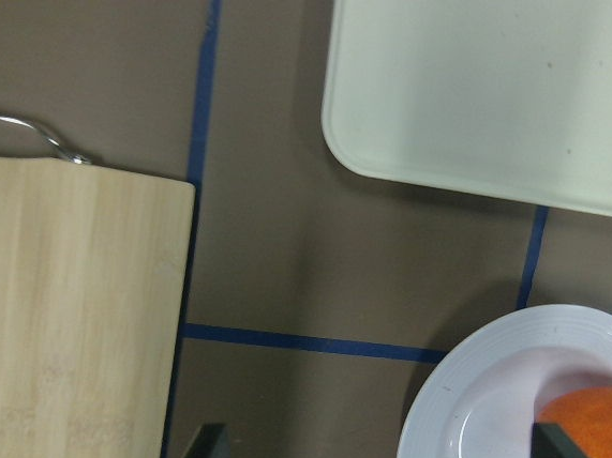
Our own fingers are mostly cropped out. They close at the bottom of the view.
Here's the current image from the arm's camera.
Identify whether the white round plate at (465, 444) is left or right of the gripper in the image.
Right, judging by the image.
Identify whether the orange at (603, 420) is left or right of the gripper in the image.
Right, judging by the image.
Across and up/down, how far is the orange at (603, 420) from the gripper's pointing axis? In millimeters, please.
To line the gripper up with the orange at (603, 420) in its own frame, it should move 168 millimeters right and 72 millimeters down.
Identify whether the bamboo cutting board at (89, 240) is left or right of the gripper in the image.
Left, judging by the image.
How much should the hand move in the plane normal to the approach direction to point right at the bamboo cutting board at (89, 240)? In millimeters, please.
It's 160 millimeters left and 53 millimeters up in the gripper's frame.
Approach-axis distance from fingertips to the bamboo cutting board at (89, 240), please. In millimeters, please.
Approx. 140 millimeters.
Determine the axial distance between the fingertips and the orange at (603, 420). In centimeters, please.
17.1 centimeters.
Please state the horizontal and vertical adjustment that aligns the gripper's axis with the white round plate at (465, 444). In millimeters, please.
To center the white round plate at (465, 444) on the tool axis, the gripper moves 81 millimeters right and 101 millimeters down.
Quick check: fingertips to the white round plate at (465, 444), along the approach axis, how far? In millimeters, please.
Close to 194 millimeters.
